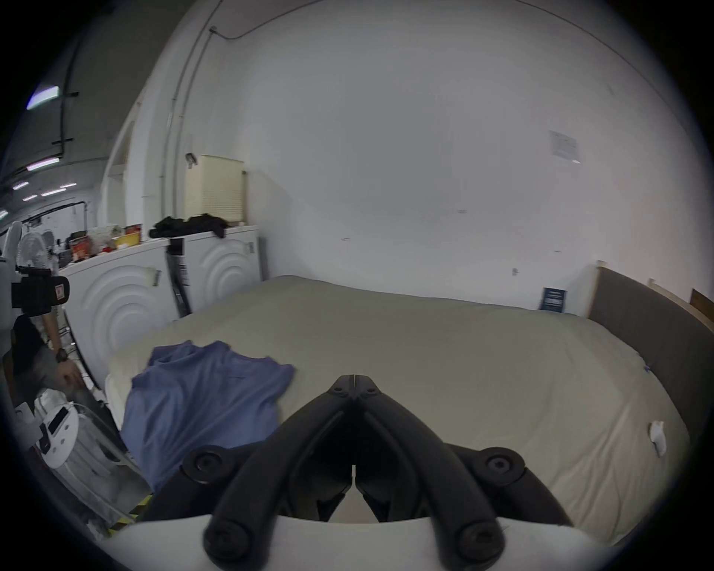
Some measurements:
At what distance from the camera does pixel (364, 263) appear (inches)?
around 48.4 in
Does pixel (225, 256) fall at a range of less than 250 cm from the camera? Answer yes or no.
yes
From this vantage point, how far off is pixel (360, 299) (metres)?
around 1.000 m
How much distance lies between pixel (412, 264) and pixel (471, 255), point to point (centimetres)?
around 33.0 cm
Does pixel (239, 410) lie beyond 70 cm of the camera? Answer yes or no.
no
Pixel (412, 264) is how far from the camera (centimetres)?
around 113.6 cm
